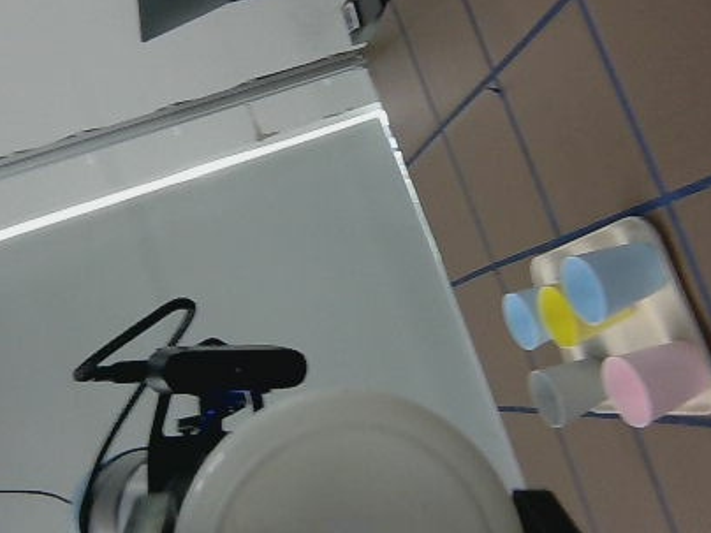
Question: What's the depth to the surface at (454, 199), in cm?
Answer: 119.8

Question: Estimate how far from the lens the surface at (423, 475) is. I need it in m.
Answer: 0.146

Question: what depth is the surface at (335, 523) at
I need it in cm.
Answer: 14.3

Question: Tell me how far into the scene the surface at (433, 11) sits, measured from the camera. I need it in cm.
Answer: 106.8

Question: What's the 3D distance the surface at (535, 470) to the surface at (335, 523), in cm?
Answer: 116.3

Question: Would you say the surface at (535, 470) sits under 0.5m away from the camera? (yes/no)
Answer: no

